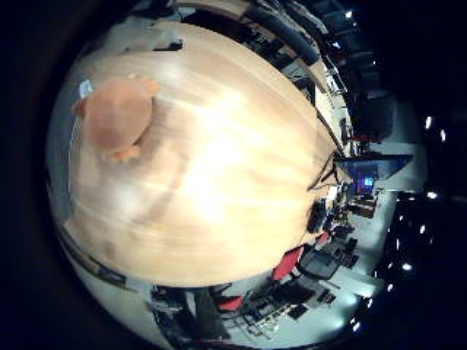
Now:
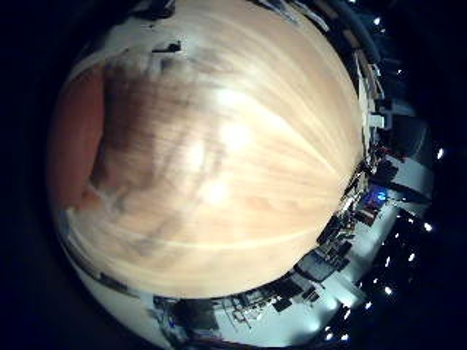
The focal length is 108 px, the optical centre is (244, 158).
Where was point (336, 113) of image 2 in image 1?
[273, 111]
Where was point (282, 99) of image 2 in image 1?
[227, 110]
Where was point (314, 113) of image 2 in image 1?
[250, 114]
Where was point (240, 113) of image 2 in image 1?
[206, 118]
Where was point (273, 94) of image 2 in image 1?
[222, 108]
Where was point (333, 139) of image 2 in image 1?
[273, 128]
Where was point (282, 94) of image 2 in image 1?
[227, 107]
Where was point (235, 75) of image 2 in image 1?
[204, 103]
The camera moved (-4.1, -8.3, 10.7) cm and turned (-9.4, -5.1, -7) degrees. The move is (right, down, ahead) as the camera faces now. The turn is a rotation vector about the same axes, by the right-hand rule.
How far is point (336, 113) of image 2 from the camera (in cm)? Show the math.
Same point in image 1: (273, 111)
Lens distortion: too large to triangulate
Depth by eye ≈ 14.8 cm
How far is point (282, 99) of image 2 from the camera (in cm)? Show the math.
Same point in image 1: (227, 110)
Lens distortion: too large to triangulate
Depth by eye ≈ 9.8 cm
